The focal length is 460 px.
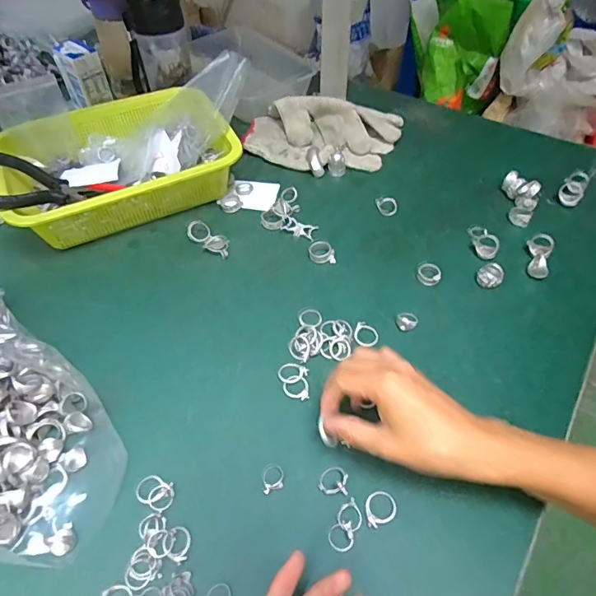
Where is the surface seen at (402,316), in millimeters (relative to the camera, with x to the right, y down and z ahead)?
(104, 19, 459)

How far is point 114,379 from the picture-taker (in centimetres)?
42.7

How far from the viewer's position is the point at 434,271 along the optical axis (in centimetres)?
49.5

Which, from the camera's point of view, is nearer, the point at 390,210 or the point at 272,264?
the point at 272,264

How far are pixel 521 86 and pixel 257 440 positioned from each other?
4.590 ft

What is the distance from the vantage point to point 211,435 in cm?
39.3

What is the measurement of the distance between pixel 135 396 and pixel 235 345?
0.332 ft

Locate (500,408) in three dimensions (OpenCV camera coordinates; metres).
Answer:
(0.178, 0.097, 0.404)

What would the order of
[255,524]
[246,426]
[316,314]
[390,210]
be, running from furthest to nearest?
[390,210] > [316,314] > [246,426] > [255,524]

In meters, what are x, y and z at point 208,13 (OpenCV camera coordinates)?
(-0.424, -1.351, 2.181)

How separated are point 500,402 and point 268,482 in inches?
8.41

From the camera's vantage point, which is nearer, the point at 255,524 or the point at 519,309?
the point at 255,524

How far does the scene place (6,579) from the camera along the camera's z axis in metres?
0.330

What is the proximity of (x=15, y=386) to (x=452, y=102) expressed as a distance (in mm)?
1530

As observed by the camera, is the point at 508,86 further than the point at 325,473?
Yes

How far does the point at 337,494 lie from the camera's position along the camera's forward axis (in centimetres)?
35.8

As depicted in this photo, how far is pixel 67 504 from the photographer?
0.361 metres

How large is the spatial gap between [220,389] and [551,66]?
1408 millimetres

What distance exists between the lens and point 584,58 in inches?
55.11

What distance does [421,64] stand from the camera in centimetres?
159.2

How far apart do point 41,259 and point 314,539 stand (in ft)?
1.355

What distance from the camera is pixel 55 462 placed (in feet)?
1.239

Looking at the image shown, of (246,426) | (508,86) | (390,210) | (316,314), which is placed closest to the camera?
(246,426)
